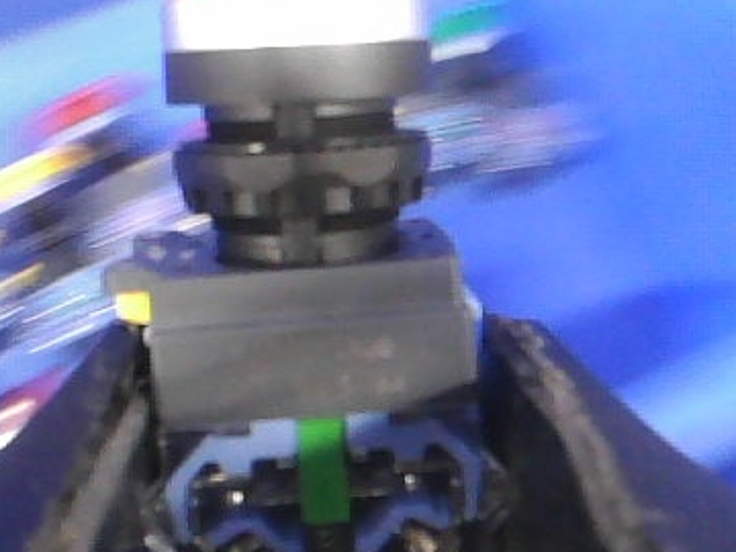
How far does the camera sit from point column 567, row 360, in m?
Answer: 0.104 m
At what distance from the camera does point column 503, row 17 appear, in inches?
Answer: 16.3 in
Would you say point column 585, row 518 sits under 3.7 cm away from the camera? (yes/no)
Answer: No
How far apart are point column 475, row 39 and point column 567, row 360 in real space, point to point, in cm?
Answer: 32.8 cm
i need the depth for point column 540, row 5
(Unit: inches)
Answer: 15.1 in
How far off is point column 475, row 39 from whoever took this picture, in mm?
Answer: 413 mm
